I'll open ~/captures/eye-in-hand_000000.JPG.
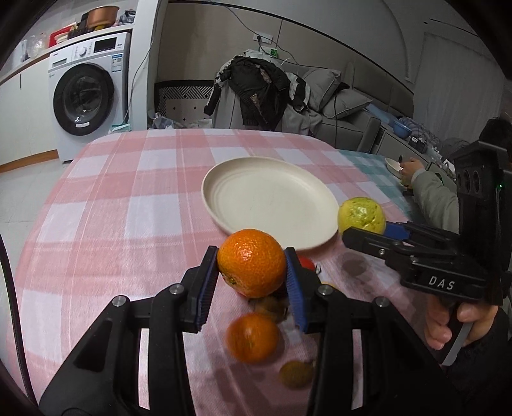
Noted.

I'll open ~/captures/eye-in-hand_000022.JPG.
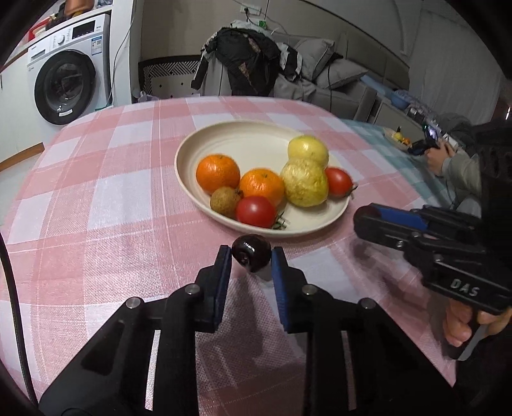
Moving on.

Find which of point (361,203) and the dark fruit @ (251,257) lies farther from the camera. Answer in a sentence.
That would be point (361,203).

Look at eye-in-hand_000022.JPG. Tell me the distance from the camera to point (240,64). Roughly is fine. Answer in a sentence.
That's 79 cm.

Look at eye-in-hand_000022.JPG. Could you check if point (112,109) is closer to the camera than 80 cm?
yep

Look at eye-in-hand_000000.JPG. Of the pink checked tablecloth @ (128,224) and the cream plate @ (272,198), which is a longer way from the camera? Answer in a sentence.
The cream plate is the more distant one.

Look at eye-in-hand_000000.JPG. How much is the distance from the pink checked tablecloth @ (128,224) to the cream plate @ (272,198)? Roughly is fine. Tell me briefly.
Straight line: 21 cm.

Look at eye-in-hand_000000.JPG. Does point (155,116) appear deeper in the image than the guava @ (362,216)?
yep

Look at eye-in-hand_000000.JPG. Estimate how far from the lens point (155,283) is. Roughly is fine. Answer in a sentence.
It's roughly 16 cm from the lens.

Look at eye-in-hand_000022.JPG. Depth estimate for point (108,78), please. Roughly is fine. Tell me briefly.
Roughly 73 cm from the viewpoint.

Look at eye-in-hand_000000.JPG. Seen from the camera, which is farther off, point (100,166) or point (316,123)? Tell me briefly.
Point (316,123), by depth.

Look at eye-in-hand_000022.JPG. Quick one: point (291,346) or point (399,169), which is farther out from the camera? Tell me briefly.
Point (399,169), I'd say.

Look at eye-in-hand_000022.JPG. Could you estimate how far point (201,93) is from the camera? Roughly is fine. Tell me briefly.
Looks like 128 cm.

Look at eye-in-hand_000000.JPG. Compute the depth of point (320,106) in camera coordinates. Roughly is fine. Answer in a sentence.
The depth is 140 cm.

